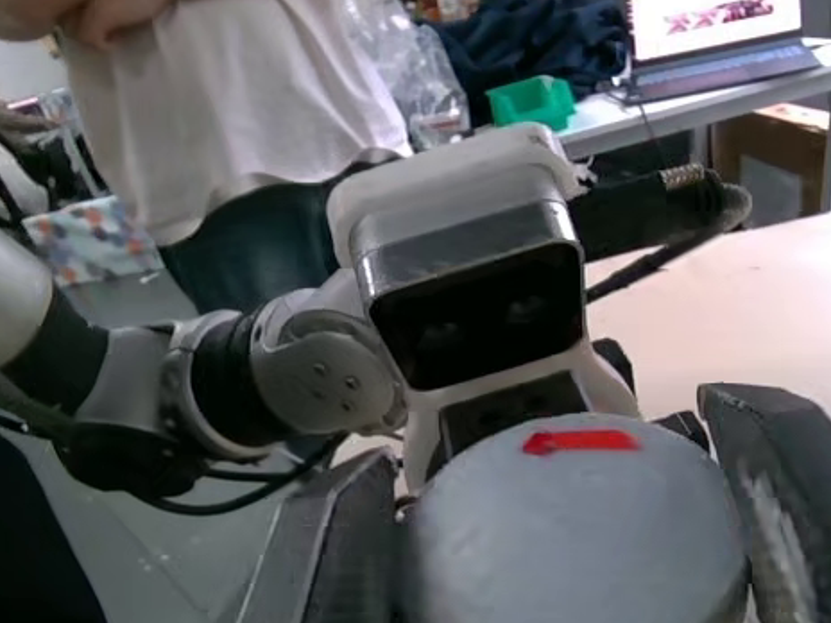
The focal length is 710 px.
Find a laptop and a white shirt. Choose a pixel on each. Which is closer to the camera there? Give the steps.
Laptop: pixel (702, 36), depth: about 120.7 cm
White shirt: pixel (246, 90), depth: about 88.3 cm
Comparison: 88.3 < 120.7
Closer: white shirt
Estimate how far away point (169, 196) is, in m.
0.900
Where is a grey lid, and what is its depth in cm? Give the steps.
Pixel: (575, 582)
Opposite edges: (402, 572), (745, 572)
Span in the image = 745 - 402 = 343 px
Physical span: about 4.1 cm
Distance = focal length * physical span / span in the image = 710 * 4.1 / 343 = 8.5 cm
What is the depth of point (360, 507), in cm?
8.8
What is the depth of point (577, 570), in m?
0.083
